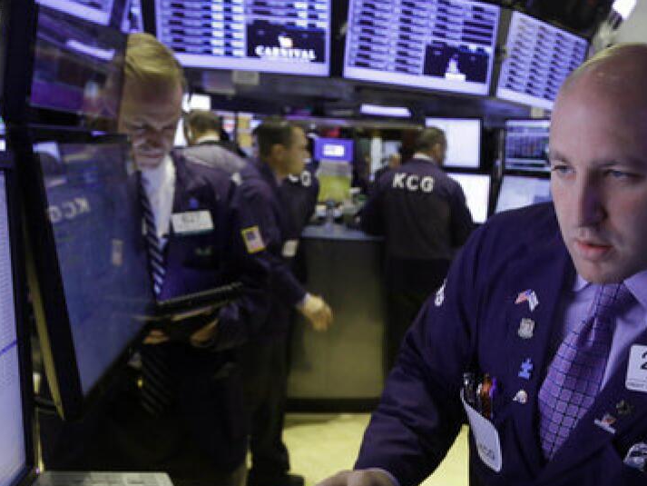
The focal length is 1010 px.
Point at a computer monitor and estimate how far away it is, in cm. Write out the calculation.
Position in the image: (83, 259)
Edges: (78, 137), (81, 411)
Size in pixels = √((81 - 78)² + (411 - 137)²) = 274 px
Physical size ≈ 27.9 cm
Depth = focal length · physical size / size in pixels = 1010 · 27.9 / 274 = 102.8 cm
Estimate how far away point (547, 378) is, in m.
1.153
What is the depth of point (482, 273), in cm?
129.3
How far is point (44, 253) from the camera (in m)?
0.907
